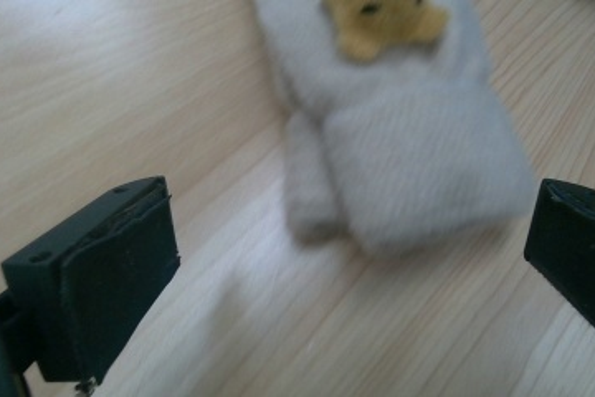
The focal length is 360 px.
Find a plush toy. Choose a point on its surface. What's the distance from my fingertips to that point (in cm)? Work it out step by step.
Where the fingertips would meet: at (359, 205), depth ≈ 11.2 cm
Plush toy: at (377, 23), depth ≈ 12.0 cm
Forward = object depth − fingertip depth = 12.0 − 11.2 = 0.8 cm
Right of the fingertips ≈ 0.7 cm
Down from the fingertips ≈ -6.1 cm
Straight-line distance = √(forward² + right² + down²) = √(0.8² + 0.7² + (-6.1)²) = 6.2 cm
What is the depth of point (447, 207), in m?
0.120
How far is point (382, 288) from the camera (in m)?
0.139
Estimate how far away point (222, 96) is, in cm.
16.8
